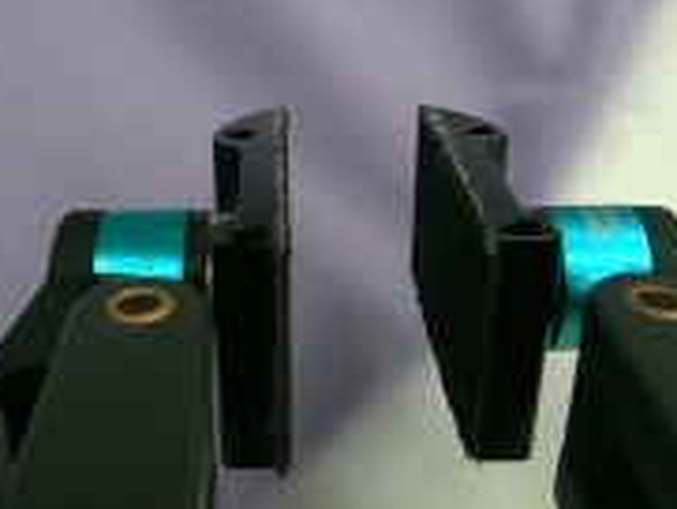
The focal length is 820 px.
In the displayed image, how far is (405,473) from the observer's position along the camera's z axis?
0.412ft

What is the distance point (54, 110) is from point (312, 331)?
0.070m

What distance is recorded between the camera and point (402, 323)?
0.453 ft

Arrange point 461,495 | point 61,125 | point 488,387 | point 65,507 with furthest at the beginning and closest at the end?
point 61,125 > point 461,495 > point 488,387 > point 65,507

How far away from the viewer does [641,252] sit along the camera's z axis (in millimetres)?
86

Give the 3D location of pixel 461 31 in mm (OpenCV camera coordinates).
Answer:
(26, -48, 174)

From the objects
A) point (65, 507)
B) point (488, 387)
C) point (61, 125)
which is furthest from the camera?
point (61, 125)

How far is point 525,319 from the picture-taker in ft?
0.278

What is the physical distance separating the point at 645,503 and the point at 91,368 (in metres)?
0.046

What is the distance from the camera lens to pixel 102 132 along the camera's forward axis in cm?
15.6

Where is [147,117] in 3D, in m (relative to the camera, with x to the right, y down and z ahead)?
(-0.038, -0.027, 0.158)

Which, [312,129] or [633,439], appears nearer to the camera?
[633,439]

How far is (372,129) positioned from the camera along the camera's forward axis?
0.523 feet

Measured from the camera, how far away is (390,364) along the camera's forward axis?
13.4cm

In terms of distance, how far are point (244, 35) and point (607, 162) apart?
0.255 ft

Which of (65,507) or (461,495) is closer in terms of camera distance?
(65,507)

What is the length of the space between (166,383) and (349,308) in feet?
0.251

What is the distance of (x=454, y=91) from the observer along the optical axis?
0.542 ft

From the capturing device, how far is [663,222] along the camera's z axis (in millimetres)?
88

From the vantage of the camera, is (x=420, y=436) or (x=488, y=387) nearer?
(x=488, y=387)

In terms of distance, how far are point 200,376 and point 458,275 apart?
0.038 m

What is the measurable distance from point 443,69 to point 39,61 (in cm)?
8.4

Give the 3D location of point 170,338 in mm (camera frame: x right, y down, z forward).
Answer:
(-15, 7, 70)
